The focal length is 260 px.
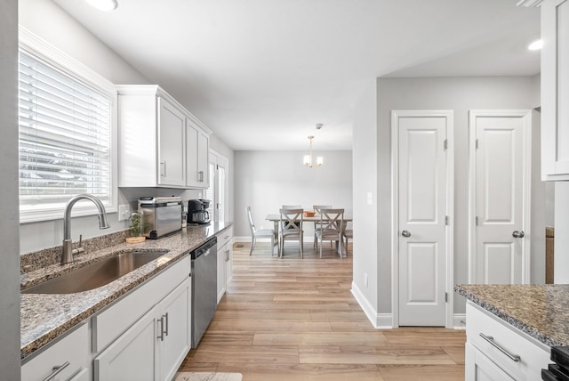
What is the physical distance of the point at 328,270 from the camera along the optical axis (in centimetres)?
432

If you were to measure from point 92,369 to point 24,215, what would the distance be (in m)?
0.86

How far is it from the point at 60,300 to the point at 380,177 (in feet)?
7.96

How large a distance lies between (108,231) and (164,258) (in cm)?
69

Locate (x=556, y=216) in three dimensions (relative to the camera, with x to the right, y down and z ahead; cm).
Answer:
(144, 14, 135)

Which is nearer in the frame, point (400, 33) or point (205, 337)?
point (400, 33)

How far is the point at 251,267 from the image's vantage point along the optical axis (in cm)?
447

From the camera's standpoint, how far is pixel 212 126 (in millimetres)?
4426

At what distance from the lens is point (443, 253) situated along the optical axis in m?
2.46

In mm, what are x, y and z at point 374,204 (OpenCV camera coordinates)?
(909, 139, 2574)

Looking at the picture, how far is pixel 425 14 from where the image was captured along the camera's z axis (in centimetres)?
165

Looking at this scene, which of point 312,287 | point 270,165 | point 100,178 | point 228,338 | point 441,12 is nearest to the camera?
point 441,12

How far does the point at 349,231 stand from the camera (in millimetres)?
5438

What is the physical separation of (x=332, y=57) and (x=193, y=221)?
2.46 m

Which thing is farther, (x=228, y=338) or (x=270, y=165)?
(x=270, y=165)

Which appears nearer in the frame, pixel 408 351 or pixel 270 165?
pixel 408 351

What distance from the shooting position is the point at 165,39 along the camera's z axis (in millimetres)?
1905

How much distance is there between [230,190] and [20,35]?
5.31 m

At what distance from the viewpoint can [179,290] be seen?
5.80ft

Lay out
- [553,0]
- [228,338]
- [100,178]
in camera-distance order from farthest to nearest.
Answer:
[228,338] > [100,178] > [553,0]

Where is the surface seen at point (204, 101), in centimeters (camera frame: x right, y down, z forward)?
(-100, -112, 319)

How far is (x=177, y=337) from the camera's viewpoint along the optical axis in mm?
1746

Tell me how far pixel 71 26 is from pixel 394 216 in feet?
9.50
